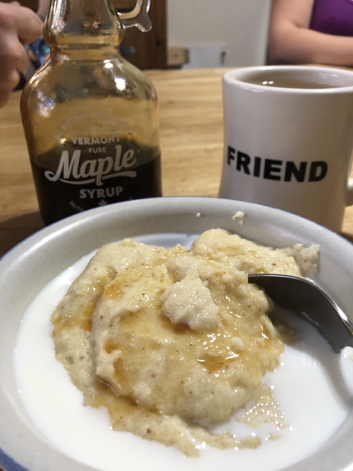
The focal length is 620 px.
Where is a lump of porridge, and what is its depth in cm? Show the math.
Location: (172, 335)
Edges: (72, 378), (317, 257)
Size in pixels = √((317 − 72)² + (378 − 257)²) = 273 px
Real size ≈ 11.5 cm
Depth = focal length × real size / size in pixels = 620 × 11.5 / 273 = 26.1 cm
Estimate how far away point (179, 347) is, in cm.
25.2
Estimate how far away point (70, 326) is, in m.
0.28
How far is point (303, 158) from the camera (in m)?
0.34
